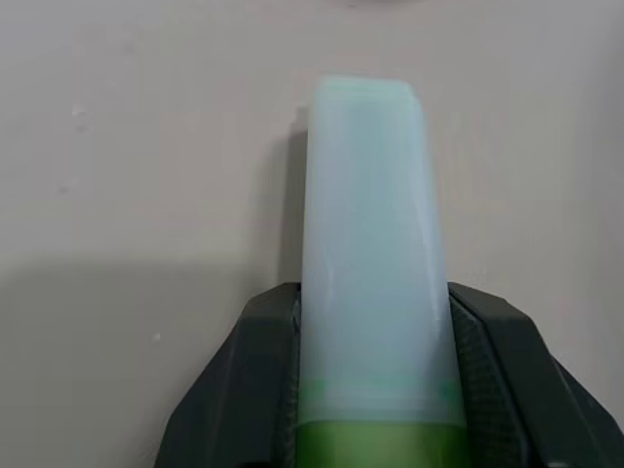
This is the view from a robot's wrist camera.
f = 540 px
<question>How far is the spot at (449, 279) from me, looking through this camera?</question>
<answer>Around 10.0 cm.</answer>
<question>what's the real distance the spot at (366, 446) to the spot at (375, 103)</question>
<answer>Around 7.7 cm.</answer>
<question>How far is the spot at (166, 363) from the spot at (449, 279)?</question>
<answer>Around 5.4 cm.</answer>
